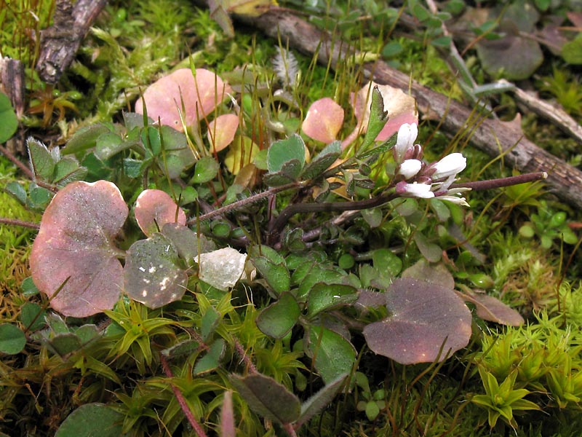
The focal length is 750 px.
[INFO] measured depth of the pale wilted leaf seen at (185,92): 0.096 m
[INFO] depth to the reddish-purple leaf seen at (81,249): 0.078 m
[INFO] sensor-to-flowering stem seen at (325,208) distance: 0.083 m
